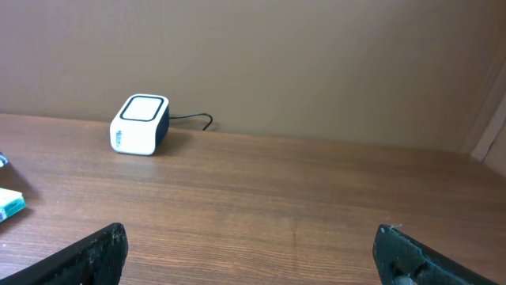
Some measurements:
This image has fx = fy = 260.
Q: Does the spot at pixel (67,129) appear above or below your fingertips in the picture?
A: above
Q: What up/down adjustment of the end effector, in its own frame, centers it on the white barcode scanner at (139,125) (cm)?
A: down: 10.3
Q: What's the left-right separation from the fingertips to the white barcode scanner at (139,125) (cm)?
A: left: 21.4
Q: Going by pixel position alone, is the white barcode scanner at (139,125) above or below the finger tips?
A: above
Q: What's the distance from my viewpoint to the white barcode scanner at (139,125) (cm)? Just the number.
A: 48.7
